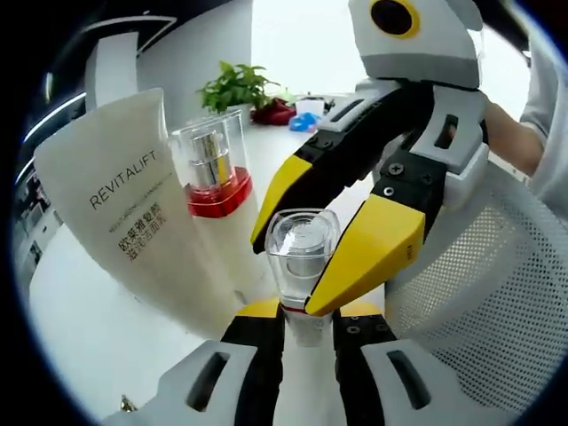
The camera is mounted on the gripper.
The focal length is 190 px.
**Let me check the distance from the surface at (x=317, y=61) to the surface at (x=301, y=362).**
227.8 centimetres

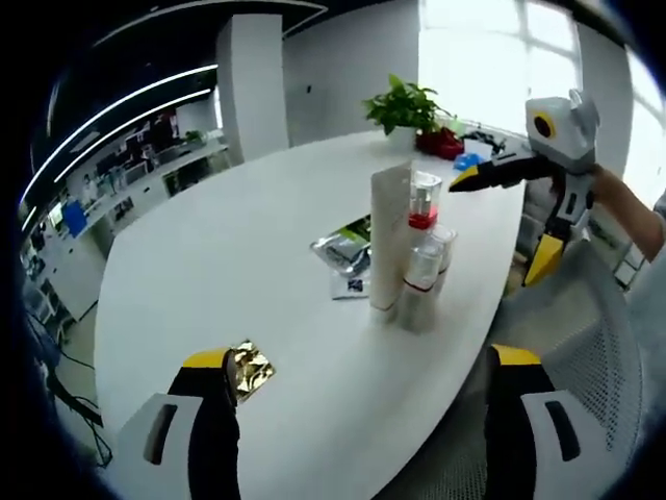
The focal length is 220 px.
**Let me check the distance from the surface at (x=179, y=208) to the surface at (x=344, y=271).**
70.4 centimetres

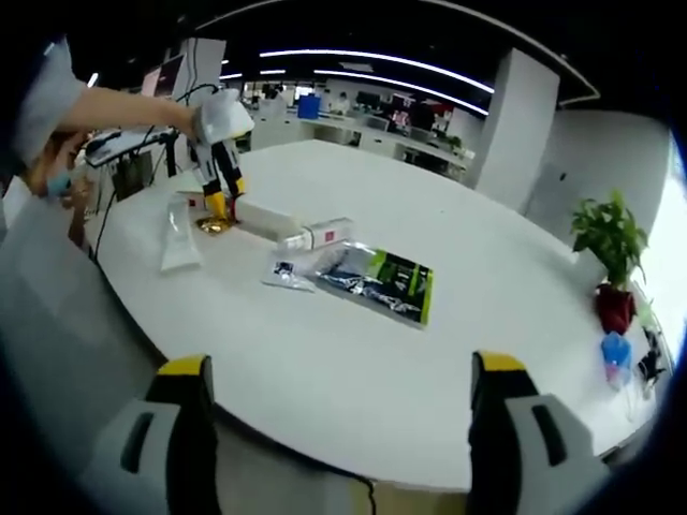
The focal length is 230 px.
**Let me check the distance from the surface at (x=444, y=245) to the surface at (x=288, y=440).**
41.1 centimetres

